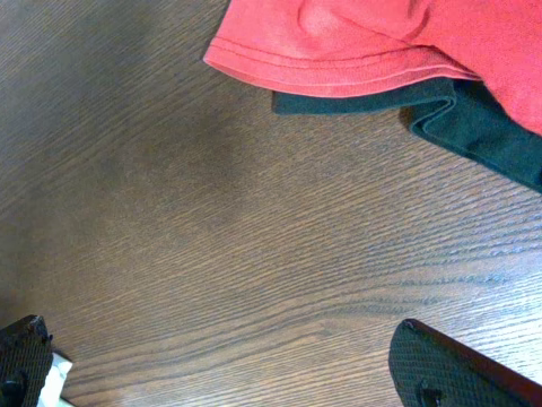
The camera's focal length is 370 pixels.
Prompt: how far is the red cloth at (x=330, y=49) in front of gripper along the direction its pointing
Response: 15.5 cm

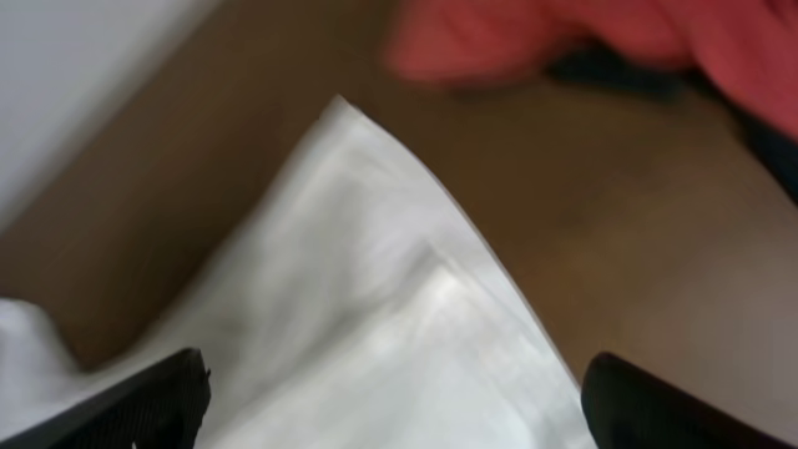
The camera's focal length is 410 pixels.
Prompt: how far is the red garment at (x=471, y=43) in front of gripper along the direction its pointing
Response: 25.5 cm

